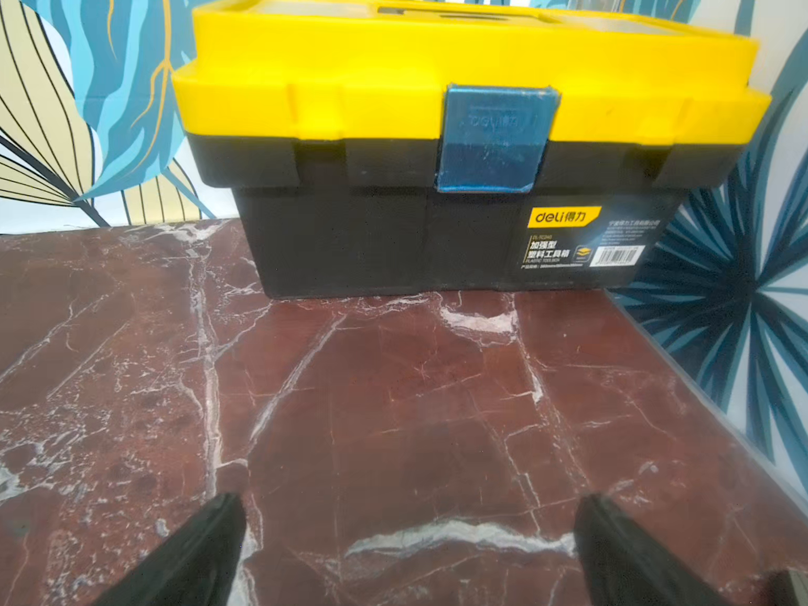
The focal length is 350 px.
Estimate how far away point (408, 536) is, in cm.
18.3
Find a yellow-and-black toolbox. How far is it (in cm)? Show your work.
Position in the image: (456, 137)
Opposite edges: (192, 148), (742, 148)
Span in pixels = 742 − 192 = 550 px
Physical span ≈ 34.2 cm
Depth = focal length × physical span / span in pixels = 350 × 34.2 / 550 = 21.8 cm
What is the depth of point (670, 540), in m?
0.19
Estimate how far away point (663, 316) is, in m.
0.34
